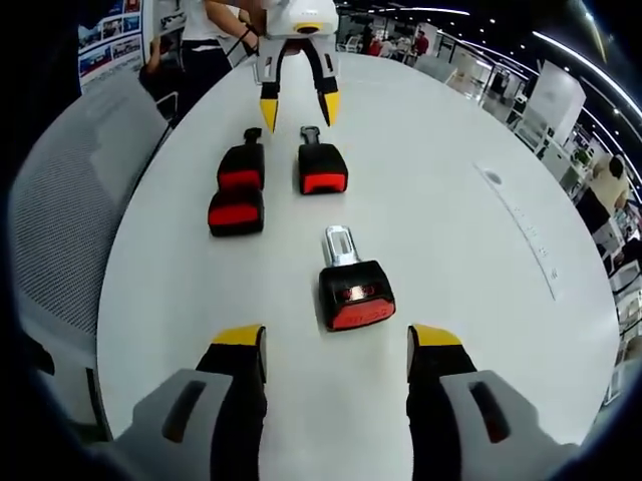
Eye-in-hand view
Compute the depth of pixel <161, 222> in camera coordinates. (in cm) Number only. 18.8
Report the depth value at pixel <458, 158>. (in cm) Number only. 33.9
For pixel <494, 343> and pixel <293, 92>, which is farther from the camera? pixel <293, 92>
